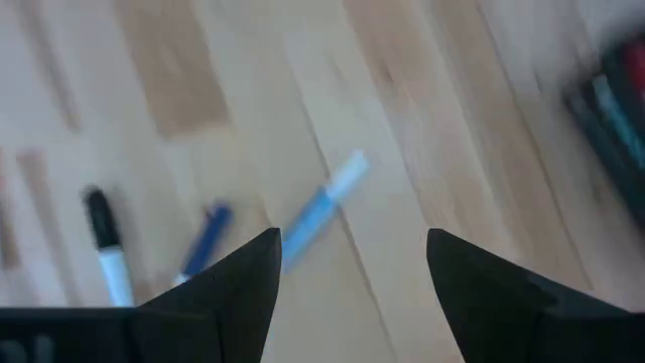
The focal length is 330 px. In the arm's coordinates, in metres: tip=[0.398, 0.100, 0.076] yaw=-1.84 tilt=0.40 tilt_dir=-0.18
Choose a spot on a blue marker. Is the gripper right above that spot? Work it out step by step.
Blue marker: at (323, 206)
Where the gripper would land: (346, 219)
Gap right in the image ≈ -0.014 m
Gap up in the image ≈ 0.009 m
Image right, in the arm's axes = (cos(yaw), sin(yaw)) = (cos(-1.84), sin(-1.84)) = (-0.266, -0.964)
Image up, in the arm's axes = (-sin(yaw), cos(yaw)) = (0.964, -0.266)
Move = gap right × image right + gap up × image up = -0.014 × (-0.266, -0.964) + 0.009 × (0.964, -0.266) = (0.012, 0.011) m
New position = tip + move = (0.398, 0.100) + (0.012, 0.011) = (0.410, 0.111) m
Distance to move = √(0.012² + 0.011²) = 0.016 m
Lined up (within 0.02 m)? 0.016 < 0.02, so yes
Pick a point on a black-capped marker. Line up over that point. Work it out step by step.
Black-capped marker: at (101, 242)
Where the gripper would land: (346, 219)
Gap right in the image ≈ -0.143 m
Gap up in the image ≈ -0.013 m
Image right, in the arm's axes = (cos(yaw), sin(yaw)) = (cos(-1.84), sin(-1.84)) = (-0.266, -0.964)
Image up, in the arm's axes = (-sin(yaw), cos(yaw)) = (0.964, -0.266)
Move = gap right × image right + gap up × image up = -0.143 × (-0.266, -0.964) + (-0.013) × (0.964, -0.266) = (0.026, 0.141) m
New position = tip + move = (0.398, 0.100) + (0.026, 0.141) = (0.424, 0.241) m
Distance to move = √(0.026² + 0.141²) = 0.143 m
Lined up to begin with (within 0.02 m)? 0.143 ≥ 0.02, so no
